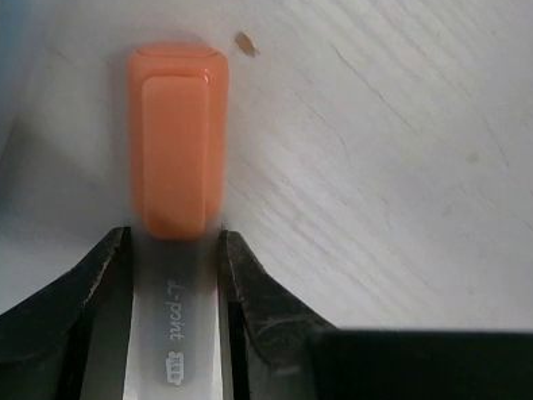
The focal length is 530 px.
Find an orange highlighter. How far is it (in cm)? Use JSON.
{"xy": [177, 81], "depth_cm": 11.6}
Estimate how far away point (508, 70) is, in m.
0.134
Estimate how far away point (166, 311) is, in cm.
14.7
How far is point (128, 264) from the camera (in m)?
0.132
